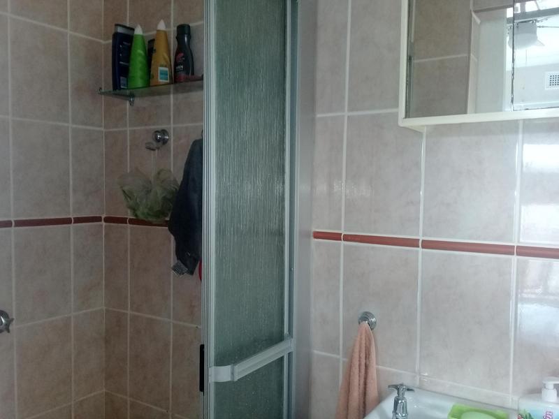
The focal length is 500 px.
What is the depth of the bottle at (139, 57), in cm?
154.8
